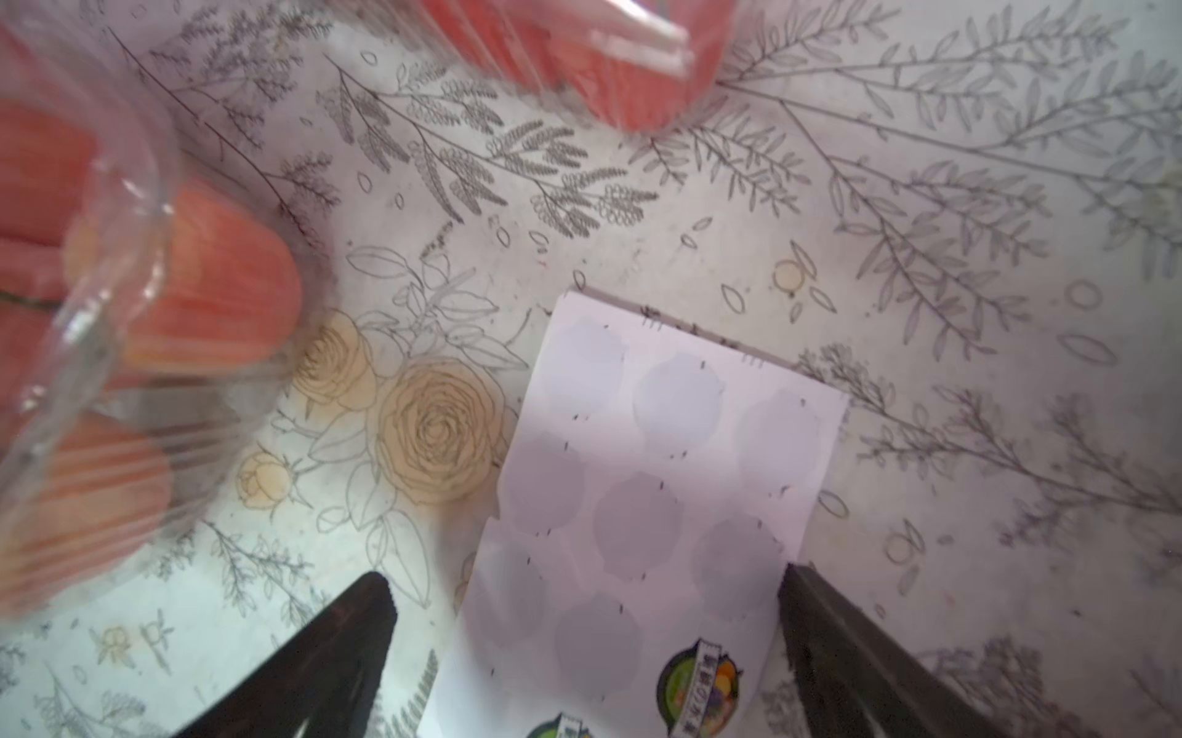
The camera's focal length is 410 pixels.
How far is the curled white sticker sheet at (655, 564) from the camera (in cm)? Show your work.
Real size ≈ 7.2 cm
Edge pixels: (500, 515), (777, 603)
Apparent size = √((777 − 500)² + (603 − 515)²) = 291 px
Depth = focal length × real size ÷ apparent size = 410 × 7.2 ÷ 291 = 10.1 cm
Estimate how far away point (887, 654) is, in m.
0.069
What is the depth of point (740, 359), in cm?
10.5
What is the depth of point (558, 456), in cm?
11.1
